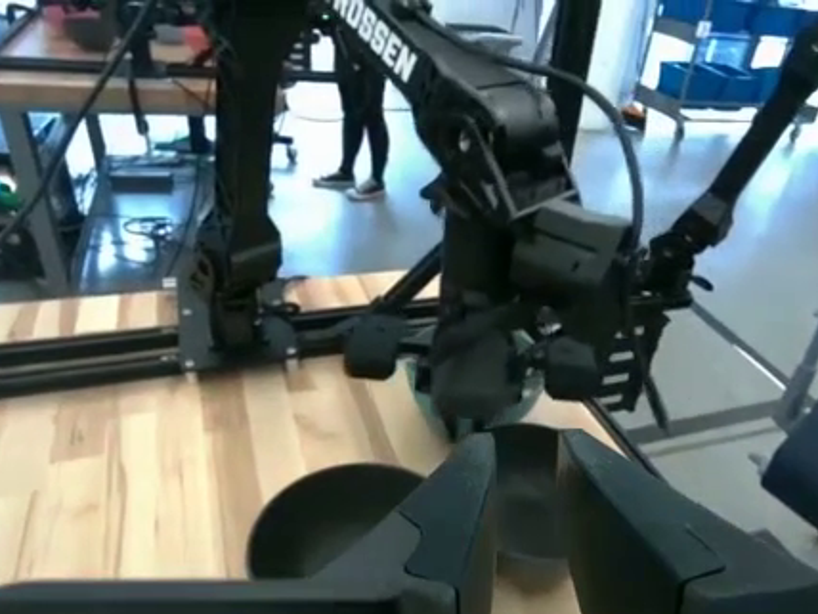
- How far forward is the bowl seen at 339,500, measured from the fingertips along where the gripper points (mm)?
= 310
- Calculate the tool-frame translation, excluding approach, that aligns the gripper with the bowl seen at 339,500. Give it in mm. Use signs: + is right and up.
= (-109, -214)
